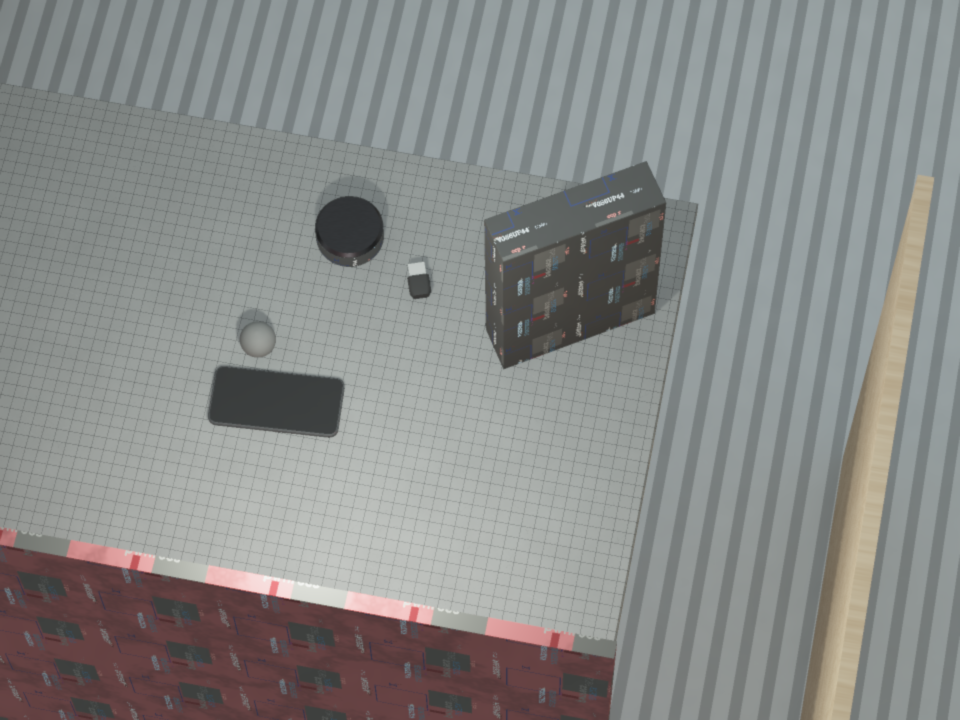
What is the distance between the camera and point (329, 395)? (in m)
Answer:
It's roughly 3.79 metres from the lens.
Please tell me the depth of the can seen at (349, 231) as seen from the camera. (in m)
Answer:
It's roughly 3.85 metres from the lens.
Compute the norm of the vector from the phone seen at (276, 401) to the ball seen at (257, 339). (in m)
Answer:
It's about 0.08 metres.
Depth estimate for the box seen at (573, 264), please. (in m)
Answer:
Its depth is about 3.61 metres.
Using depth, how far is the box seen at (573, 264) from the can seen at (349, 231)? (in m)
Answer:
About 0.36 metres.
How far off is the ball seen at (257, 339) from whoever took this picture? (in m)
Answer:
Its depth is about 3.79 metres.
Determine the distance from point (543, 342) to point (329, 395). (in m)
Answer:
My estimate is 0.27 metres.
